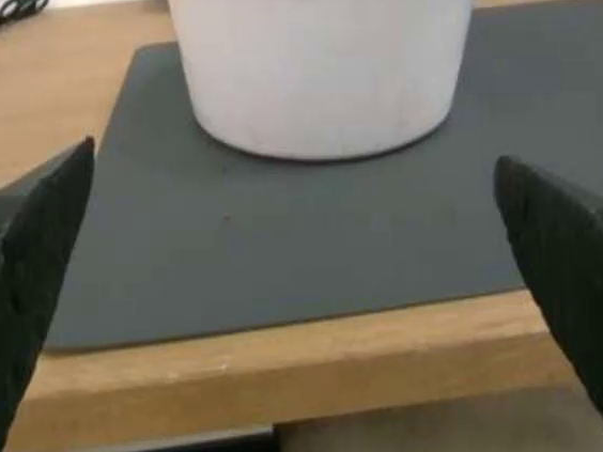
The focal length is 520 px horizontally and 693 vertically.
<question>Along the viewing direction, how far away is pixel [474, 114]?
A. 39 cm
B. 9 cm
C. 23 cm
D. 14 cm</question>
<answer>A.</answer>
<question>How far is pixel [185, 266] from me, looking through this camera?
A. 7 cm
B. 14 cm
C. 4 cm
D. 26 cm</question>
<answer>D.</answer>
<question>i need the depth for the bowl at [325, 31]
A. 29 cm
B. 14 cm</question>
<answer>A.</answer>
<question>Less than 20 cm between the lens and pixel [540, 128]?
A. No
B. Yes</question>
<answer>A.</answer>
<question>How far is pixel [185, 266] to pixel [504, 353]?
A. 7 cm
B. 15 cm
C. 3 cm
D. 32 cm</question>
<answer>B.</answer>
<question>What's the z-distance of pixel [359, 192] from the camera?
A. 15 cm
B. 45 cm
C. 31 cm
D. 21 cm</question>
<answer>C.</answer>
